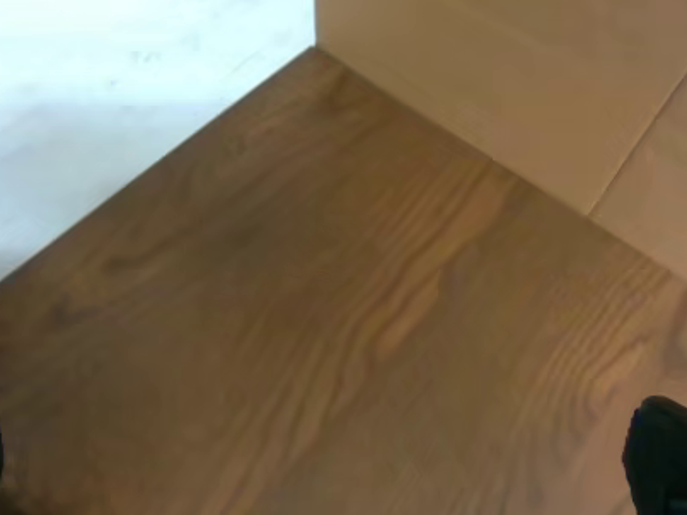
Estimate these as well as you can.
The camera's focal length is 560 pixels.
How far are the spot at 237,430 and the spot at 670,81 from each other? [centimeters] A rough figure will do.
47
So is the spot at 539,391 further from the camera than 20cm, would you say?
yep
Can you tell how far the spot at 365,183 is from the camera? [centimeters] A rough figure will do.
63
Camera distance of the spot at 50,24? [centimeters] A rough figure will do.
45
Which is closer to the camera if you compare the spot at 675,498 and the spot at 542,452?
spot at 675,498
